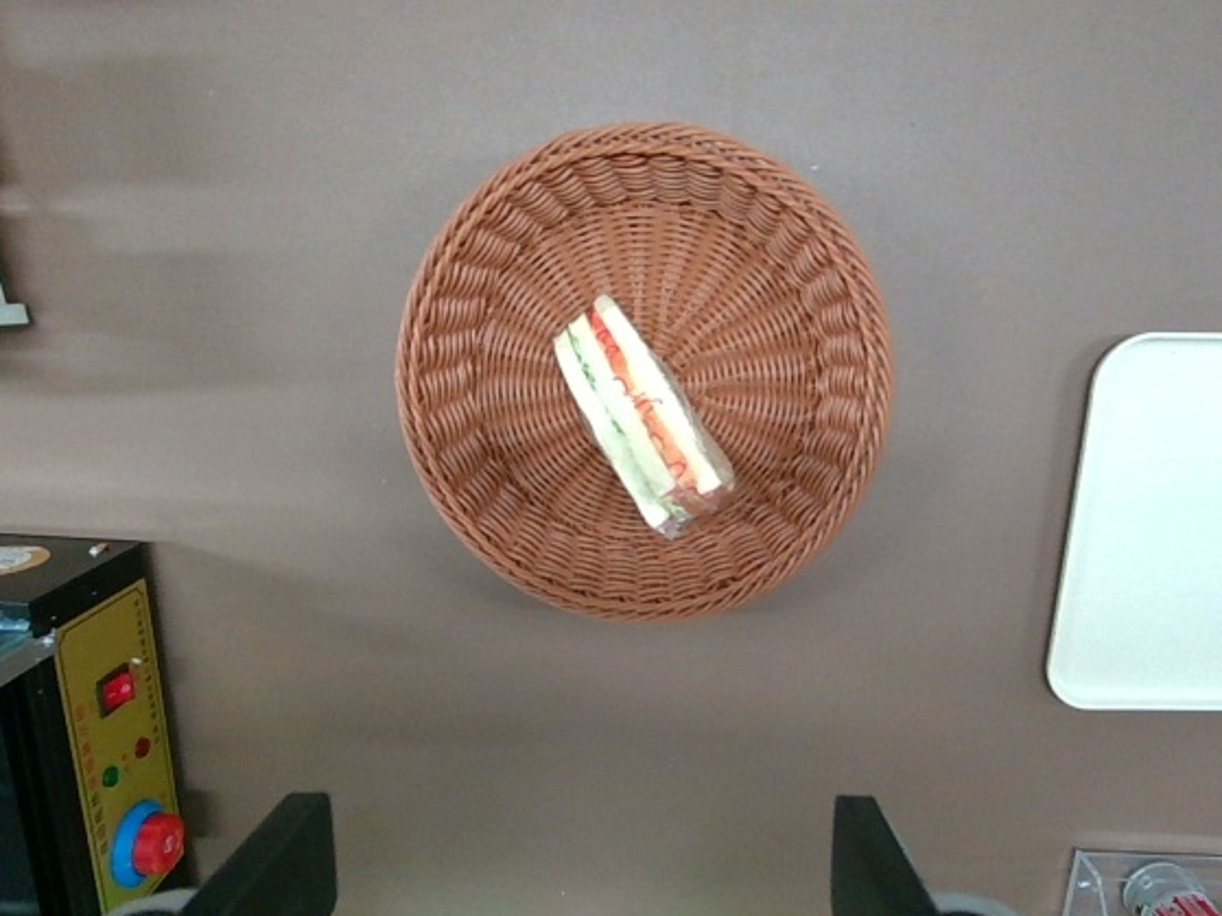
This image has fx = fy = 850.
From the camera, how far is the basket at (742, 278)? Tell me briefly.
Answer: From the viewpoint of this photo, the basket at (742, 278) is 51.8cm away.
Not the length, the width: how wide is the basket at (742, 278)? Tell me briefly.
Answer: From the image, the width of the basket at (742, 278) is estimated at 28.9cm.
